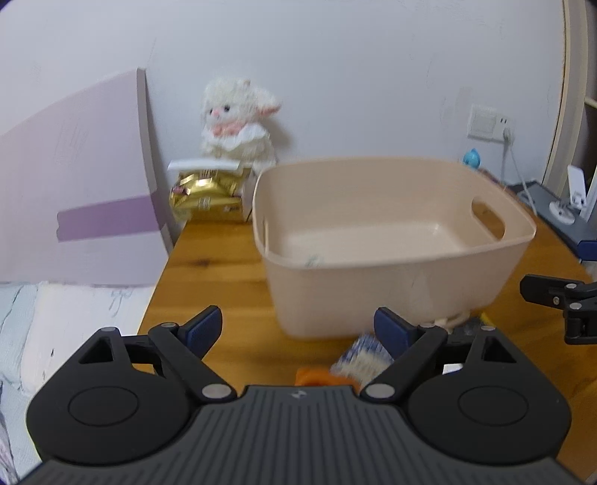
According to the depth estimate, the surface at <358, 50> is 48.7 cm from the camera.
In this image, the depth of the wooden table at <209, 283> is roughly 35.0 cm.
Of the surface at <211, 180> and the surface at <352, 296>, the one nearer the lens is the surface at <352, 296>.
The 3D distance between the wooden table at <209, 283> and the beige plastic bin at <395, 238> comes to 27.3 cm.
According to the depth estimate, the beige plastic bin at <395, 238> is 40.2 cm from the camera.
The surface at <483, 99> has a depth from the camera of 53.9 cm.
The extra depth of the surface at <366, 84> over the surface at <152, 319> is 23.4 cm.
